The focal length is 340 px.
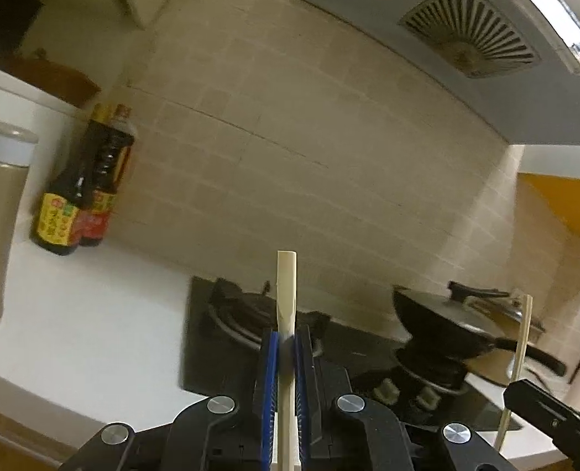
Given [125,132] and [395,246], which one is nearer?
[125,132]

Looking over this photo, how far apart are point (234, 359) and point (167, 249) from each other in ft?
1.424

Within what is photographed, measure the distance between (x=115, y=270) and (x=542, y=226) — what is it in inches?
57.49

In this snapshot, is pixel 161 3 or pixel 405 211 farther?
pixel 405 211

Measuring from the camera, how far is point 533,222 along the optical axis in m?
1.092

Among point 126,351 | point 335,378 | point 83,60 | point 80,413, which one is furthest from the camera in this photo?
point 83,60

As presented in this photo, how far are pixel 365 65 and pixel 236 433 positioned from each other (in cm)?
94.4

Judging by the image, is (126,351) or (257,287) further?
(257,287)

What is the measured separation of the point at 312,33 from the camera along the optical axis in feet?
2.570

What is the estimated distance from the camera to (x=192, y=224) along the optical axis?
799 millimetres

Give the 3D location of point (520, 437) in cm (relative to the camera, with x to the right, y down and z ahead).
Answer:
(48.6, 41.3, 49.7)

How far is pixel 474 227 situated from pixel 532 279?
0.464 meters

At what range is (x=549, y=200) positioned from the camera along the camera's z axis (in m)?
1.059

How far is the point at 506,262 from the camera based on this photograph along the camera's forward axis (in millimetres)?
1080

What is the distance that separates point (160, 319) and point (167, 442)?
0.454 meters

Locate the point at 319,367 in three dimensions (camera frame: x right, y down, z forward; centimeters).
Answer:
(0.9, 3.9, 9.6)

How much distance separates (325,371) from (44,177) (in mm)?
637

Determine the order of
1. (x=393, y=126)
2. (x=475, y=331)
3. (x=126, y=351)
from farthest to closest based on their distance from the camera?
(x=393, y=126) > (x=475, y=331) > (x=126, y=351)

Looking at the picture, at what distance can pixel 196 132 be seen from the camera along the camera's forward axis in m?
0.765

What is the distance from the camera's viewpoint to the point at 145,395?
0.956ft

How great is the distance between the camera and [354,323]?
954mm

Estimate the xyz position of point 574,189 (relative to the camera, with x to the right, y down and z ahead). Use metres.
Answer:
(0.954, -0.173, 0.842)

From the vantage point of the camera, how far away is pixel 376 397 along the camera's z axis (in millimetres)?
468
